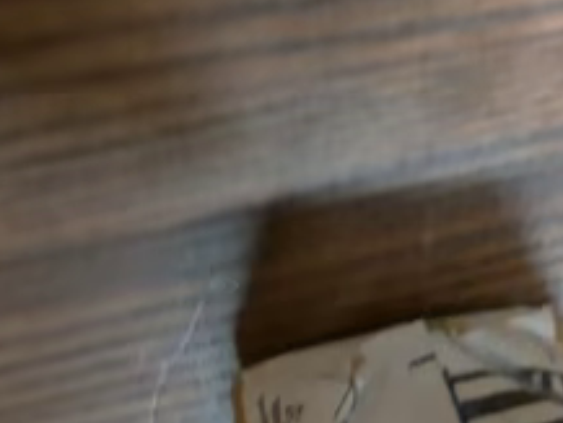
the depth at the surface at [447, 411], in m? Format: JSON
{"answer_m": 0.111}

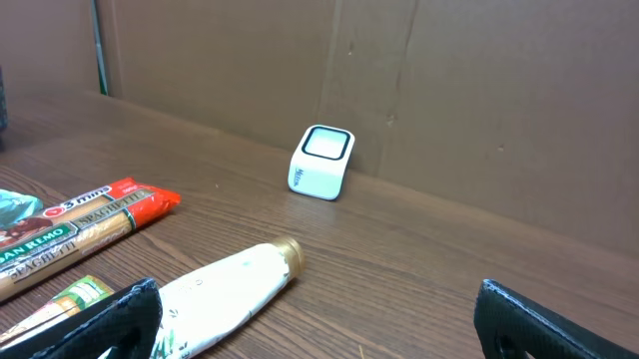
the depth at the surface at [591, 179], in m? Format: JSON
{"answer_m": 0.499}

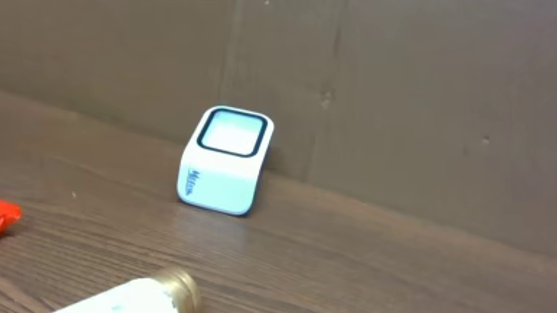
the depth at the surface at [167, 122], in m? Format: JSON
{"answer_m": 0.711}

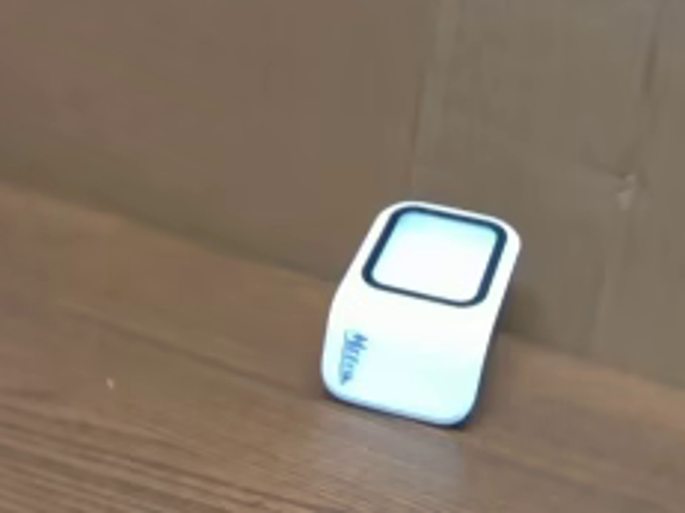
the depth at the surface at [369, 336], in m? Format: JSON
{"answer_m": 0.520}

